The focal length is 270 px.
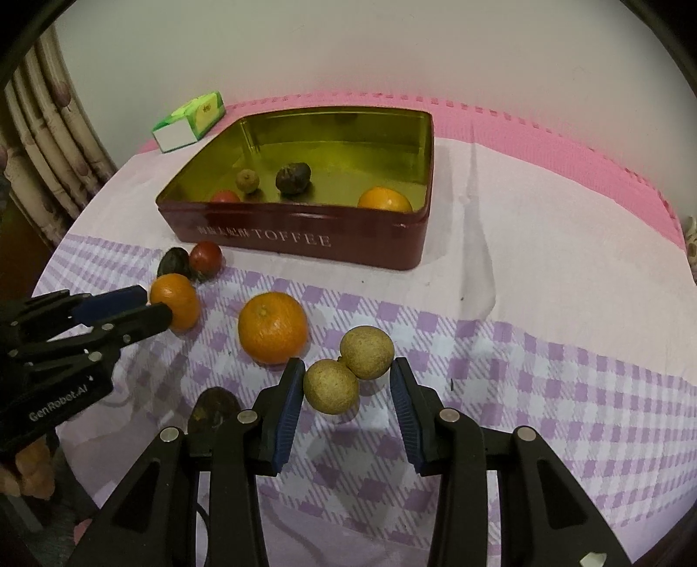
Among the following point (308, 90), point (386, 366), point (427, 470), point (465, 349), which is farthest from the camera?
point (308, 90)

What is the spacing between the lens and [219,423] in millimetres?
117

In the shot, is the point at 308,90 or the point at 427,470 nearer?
the point at 427,470

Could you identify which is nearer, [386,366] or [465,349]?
[386,366]

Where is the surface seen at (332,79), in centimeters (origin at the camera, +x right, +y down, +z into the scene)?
(-2.5, -39.6, 37.3)

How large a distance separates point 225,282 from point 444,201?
198 mm

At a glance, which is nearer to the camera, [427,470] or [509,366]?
[427,470]

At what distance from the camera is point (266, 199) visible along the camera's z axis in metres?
0.242

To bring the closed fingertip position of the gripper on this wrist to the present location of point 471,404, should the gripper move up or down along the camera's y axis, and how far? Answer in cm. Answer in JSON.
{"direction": "down", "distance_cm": 2.3}

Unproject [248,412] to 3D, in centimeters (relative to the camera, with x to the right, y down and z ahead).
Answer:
(-3.2, 3.9, 7.9)

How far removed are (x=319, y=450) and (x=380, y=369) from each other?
0.063 m

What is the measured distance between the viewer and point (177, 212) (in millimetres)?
189

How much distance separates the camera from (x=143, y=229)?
0.831 ft

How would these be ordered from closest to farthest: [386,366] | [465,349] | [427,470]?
[427,470] → [386,366] → [465,349]

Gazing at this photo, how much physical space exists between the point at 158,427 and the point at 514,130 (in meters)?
0.543

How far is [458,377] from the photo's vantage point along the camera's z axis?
0.462 ft

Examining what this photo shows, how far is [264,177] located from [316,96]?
0.908 ft

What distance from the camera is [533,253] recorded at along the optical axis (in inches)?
7.10

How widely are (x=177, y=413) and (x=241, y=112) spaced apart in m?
0.526

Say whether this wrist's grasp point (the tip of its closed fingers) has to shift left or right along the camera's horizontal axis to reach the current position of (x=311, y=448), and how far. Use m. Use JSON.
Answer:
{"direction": "left", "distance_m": 0.020}

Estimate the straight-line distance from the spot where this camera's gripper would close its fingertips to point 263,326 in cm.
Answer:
5.0

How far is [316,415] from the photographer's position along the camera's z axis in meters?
0.140

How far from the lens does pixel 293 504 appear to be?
11.4 cm

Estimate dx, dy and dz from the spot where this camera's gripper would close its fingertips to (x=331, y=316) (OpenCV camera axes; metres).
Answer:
(-0.010, -0.023, 0.042)

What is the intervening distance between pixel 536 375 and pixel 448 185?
0.184 m

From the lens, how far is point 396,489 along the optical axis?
0.375 feet

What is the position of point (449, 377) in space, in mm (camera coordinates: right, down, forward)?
(60, 47, 143)
